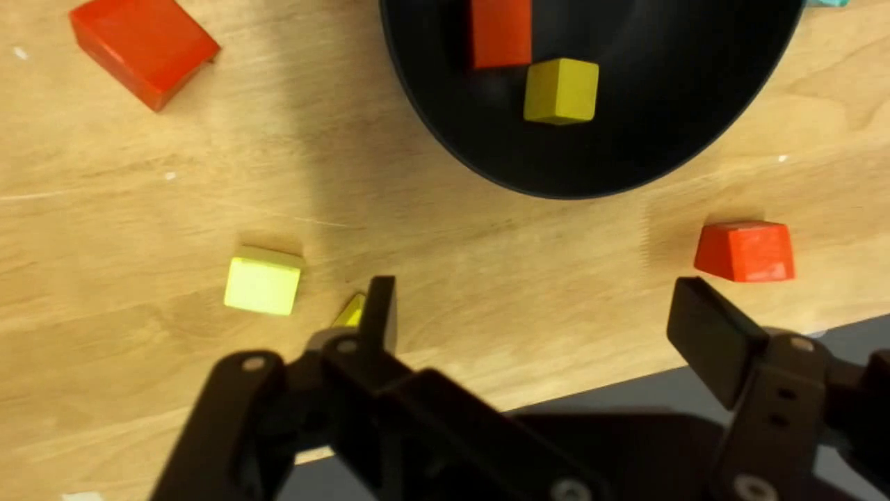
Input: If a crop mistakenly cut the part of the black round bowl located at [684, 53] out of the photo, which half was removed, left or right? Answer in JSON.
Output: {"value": "right"}
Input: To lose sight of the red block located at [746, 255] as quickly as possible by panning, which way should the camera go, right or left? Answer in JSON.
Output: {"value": "left"}
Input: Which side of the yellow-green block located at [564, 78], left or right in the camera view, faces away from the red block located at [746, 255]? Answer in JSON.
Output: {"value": "left"}
